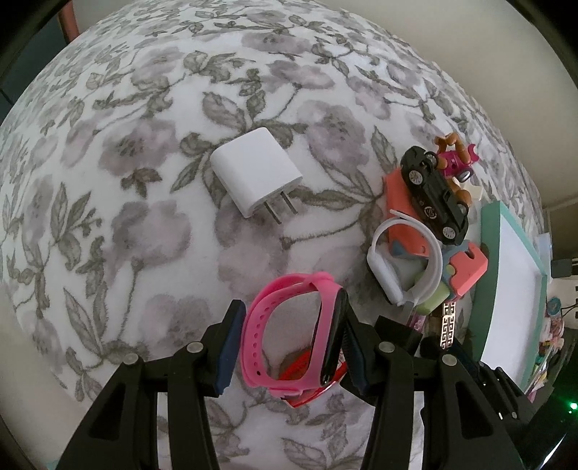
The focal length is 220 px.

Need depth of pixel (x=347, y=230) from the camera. 15.2 centimetres
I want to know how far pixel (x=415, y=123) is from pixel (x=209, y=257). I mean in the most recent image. 24.8 centimetres
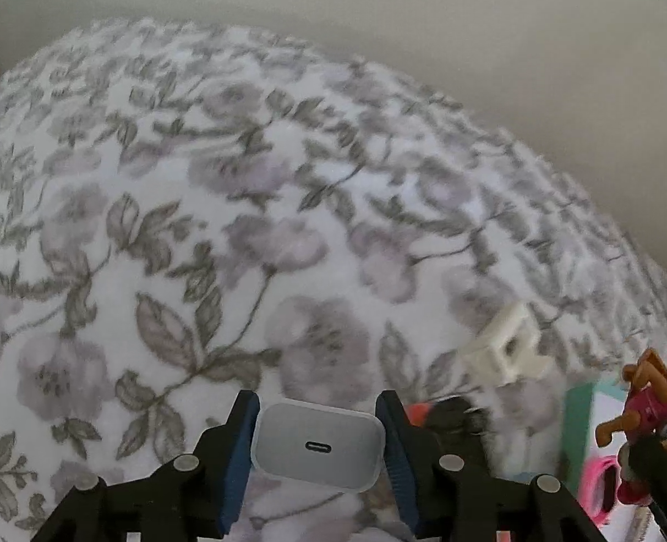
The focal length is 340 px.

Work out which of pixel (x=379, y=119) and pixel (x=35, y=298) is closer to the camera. Pixel (x=35, y=298)
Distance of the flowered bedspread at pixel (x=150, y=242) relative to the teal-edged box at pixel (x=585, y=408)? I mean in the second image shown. 33.3 centimetres
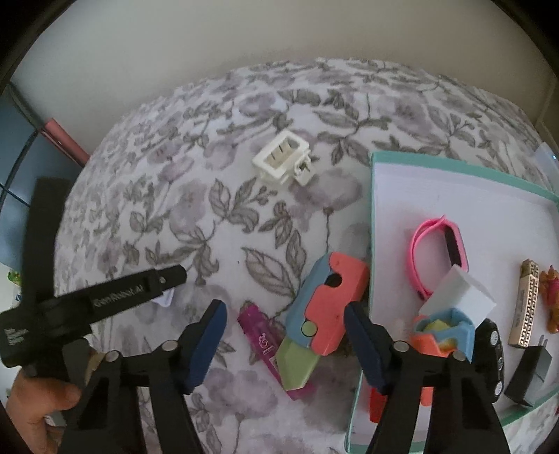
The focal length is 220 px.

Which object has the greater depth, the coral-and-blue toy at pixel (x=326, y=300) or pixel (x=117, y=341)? Pixel (x=117, y=341)
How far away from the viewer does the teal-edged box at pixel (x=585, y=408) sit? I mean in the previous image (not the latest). 18.5 centimetres
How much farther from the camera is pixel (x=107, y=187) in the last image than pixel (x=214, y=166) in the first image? 21.0 centimetres
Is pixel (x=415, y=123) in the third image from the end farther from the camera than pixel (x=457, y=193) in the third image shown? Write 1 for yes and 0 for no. 1
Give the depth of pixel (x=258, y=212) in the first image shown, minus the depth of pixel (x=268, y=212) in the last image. -5.7 centimetres
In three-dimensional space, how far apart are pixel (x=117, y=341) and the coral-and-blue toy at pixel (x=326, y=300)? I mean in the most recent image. 26.1 centimetres
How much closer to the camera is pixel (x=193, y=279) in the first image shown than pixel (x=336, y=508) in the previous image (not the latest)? 2.1 centimetres
